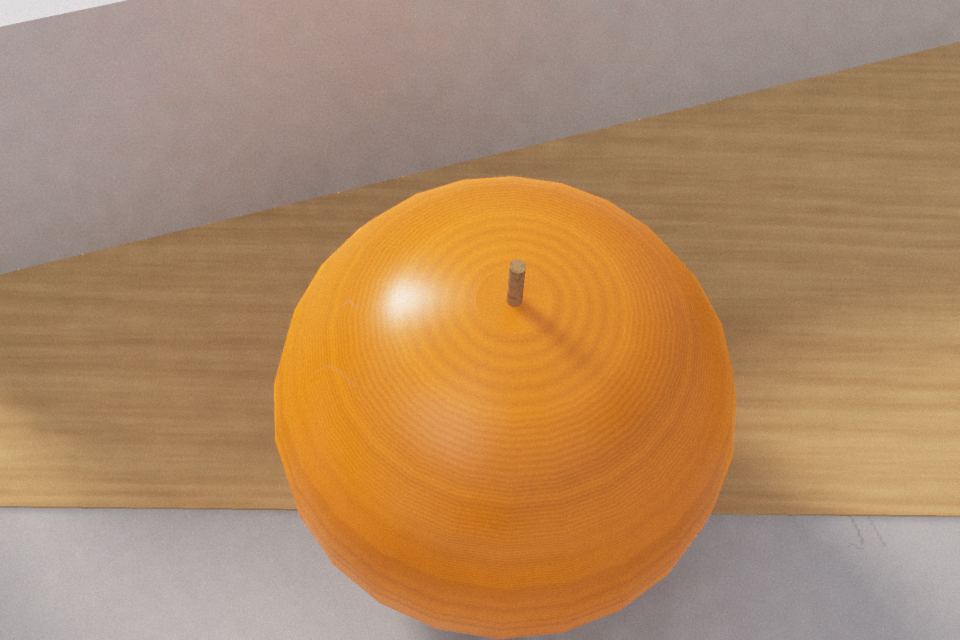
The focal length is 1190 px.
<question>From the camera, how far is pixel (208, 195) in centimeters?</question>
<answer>27.6 cm</answer>
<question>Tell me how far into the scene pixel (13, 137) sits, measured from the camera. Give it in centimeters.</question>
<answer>24.0 cm</answer>
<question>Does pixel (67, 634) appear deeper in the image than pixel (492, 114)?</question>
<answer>No</answer>
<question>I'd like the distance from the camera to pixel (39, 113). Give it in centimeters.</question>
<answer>23.7 cm</answer>
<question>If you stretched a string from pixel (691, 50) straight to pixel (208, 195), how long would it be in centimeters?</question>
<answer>12.0 cm</answer>
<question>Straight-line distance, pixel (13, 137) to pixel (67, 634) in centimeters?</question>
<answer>10.1 cm</answer>
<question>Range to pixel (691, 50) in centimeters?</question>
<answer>28.5 cm</answer>
